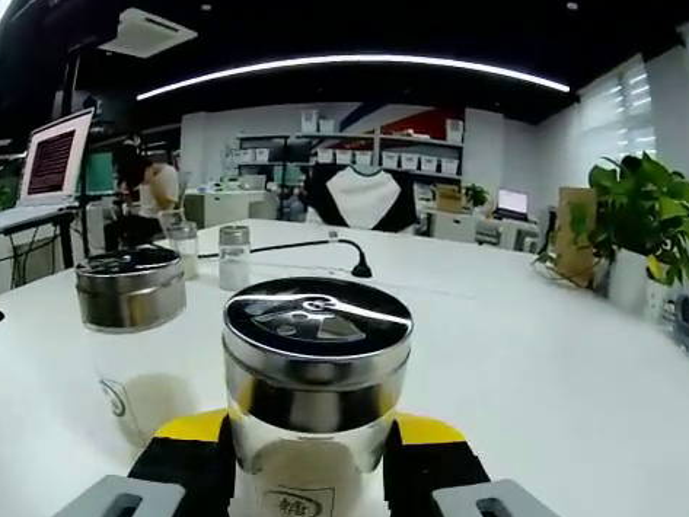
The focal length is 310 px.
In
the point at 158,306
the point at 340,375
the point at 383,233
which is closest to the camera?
the point at 340,375

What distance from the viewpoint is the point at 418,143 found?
464.6cm

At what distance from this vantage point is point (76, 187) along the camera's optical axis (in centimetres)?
48.5

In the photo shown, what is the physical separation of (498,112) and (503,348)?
17.274 ft

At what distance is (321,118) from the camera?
196.65 inches

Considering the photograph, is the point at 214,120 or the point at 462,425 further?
the point at 214,120

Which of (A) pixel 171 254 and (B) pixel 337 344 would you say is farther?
(A) pixel 171 254

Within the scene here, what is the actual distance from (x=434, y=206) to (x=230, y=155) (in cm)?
415.2

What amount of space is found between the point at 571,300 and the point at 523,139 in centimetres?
497.3

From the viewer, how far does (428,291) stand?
485 millimetres

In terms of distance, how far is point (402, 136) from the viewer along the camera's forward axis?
15.343ft

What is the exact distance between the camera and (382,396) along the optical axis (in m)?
0.069

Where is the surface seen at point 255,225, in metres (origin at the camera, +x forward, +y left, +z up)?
(1.069, 0.317, 0.123)

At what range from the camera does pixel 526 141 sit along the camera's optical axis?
4217 millimetres

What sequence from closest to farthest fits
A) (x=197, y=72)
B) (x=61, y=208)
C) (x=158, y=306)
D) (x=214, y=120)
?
1. (x=158, y=306)
2. (x=61, y=208)
3. (x=197, y=72)
4. (x=214, y=120)

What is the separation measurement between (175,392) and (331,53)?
161.37 inches

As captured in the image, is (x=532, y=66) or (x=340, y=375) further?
(x=532, y=66)

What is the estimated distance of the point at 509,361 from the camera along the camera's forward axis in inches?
11.09

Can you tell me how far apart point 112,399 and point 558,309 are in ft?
1.981

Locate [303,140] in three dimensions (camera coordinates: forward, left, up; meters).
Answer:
(3.760, 0.500, 1.539)

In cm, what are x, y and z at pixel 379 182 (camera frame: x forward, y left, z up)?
(130.8, -15.6, 33.0)

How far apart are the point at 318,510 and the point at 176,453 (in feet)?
0.160

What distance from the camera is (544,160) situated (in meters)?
3.941
